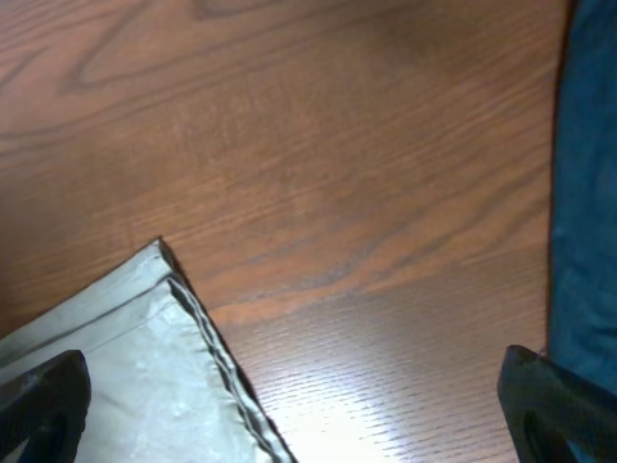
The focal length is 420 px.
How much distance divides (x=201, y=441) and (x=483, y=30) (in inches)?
14.83

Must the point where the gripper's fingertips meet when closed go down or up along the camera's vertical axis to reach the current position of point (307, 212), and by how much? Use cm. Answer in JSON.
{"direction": "up", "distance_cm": 4.9}

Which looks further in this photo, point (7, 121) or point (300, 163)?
point (7, 121)

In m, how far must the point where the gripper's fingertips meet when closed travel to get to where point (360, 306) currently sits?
0.221

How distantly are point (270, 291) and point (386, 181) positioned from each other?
0.394 ft

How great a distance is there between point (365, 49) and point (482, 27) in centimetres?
8.1

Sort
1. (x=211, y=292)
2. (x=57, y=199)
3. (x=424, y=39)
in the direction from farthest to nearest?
(x=57, y=199)
(x=211, y=292)
(x=424, y=39)

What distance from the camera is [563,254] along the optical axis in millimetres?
281

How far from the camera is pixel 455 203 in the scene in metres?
0.298

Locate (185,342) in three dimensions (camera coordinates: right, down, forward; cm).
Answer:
(-10.0, 9.1, 33.5)

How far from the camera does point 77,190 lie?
353 millimetres

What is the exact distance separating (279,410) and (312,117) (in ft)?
0.742

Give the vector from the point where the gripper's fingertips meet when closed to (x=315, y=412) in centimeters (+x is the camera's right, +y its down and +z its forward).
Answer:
(0.9, 10.2, 22.2)

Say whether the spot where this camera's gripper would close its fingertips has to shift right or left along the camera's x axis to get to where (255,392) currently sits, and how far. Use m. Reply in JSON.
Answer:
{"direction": "left", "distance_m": 0.038}

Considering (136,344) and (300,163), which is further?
(136,344)

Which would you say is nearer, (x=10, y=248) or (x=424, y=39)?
(x=424, y=39)

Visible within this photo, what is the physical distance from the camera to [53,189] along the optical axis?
357 millimetres

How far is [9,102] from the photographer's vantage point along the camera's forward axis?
1.197 ft

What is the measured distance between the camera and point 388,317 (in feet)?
1.006

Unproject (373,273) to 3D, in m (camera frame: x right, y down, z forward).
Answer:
(0.047, 0.031, 0.308)

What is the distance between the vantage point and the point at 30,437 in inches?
3.05

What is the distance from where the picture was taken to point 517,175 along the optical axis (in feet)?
0.954

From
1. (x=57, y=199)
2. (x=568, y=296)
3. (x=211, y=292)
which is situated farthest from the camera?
(x=57, y=199)

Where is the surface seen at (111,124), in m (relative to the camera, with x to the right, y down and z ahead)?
(-0.168, -0.091, 0.346)

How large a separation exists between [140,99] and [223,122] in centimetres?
7.7

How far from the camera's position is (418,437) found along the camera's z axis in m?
0.303

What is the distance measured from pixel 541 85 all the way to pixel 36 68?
0.411m
